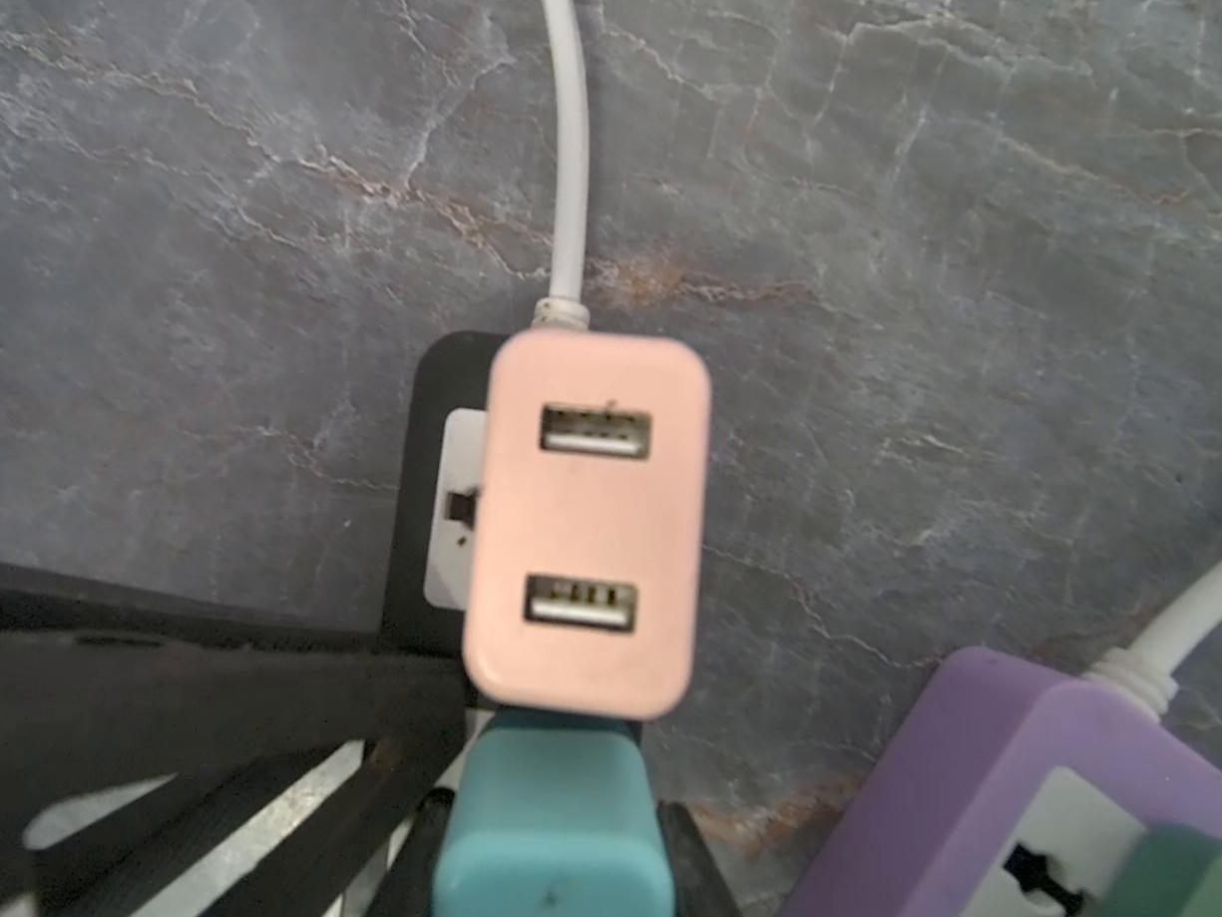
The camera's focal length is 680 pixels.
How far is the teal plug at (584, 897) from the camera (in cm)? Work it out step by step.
Physical span ≈ 2.5 cm
Edges: (433, 896), (673, 899)
Apparent span = √((673 − 433)² + (899 − 896)²) = 240 px
Depth = focal length × physical span / apparent span = 680 × 2.5 / 240 = 7.1 cm
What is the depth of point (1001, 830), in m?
0.112
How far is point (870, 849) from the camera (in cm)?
12.8
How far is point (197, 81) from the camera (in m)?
0.170
